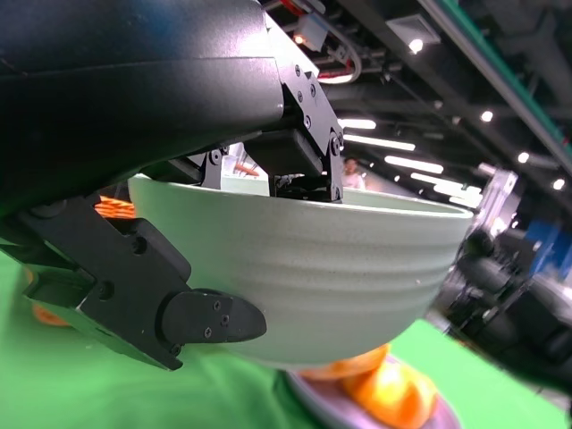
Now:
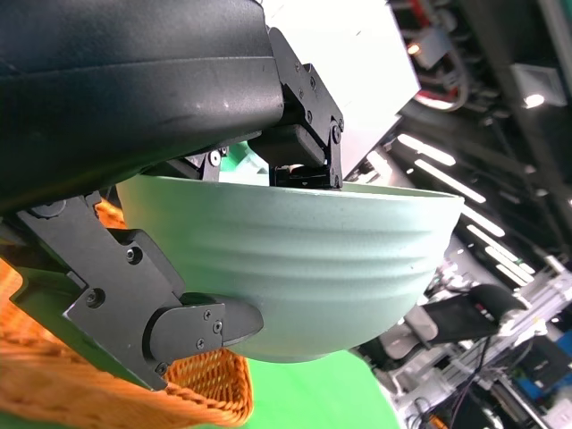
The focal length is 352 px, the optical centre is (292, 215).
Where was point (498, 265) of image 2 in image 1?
[450, 198]
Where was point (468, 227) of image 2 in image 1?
[412, 176]
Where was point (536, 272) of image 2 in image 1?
[482, 188]
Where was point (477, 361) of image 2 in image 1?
[462, 276]
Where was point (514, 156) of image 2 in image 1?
[421, 99]
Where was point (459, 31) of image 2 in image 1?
[330, 11]
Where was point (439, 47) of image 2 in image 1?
[319, 30]
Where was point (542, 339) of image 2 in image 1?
[506, 236]
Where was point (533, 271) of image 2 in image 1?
[479, 189]
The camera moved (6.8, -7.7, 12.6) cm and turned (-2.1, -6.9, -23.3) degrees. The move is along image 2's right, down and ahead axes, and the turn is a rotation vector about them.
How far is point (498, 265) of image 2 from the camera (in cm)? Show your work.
In image 1: (450, 198)
Lens distortion: small
With the camera's turn undone = (450, 198) rotated by (2.1, 6.9, 23.3) degrees = (499, 261)
Shift in y = 261 - 265 = -4 px, too small to triangulate
Depth ~ 451.4 cm
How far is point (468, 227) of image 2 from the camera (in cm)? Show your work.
In image 1: (412, 176)
Lens distortion: small
With the camera's turn undone = (412, 176) rotated by (2.1, 6.9, 23.3) degrees = (470, 223)
Shift in y = 223 - 227 = -4 px, too small to triangulate
Depth ~ 464.3 cm
